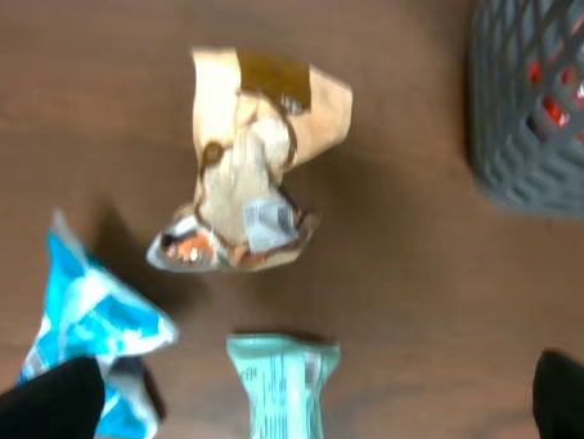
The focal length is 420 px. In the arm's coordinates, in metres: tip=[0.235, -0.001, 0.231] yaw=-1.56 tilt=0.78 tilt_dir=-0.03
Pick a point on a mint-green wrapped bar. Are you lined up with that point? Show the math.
Mint-green wrapped bar: pixel (286, 394)
Going straight down, the gripper lands at: (283, 376)
Error right in the picture ≈ 0.002 m
Error up in the picture ≈ -0.012 m
Picture right, in the arm's axes = (cos(yaw), sin(yaw)) = (cos(-1.56), sin(-1.56)) = (0.011, -1.000)
Picture up, in the arm's axes = (-sin(yaw), cos(yaw)) = (1.000, 0.011)
Move = error right × picture right + error up × picture up = 0.002 × (0.011, -1.000) + (-0.012) × (1.000, 0.011) = (-0.012, -0.002) m
Goal = tip + move = (0.235, -0.001) + (-0.012, -0.002) = (0.223, -0.003) m
Distance to move = √((-0.012)² + (-0.002)²) = 0.012 m
Lined up (within 0.02 m)? 0.012 < 0.02, so yes
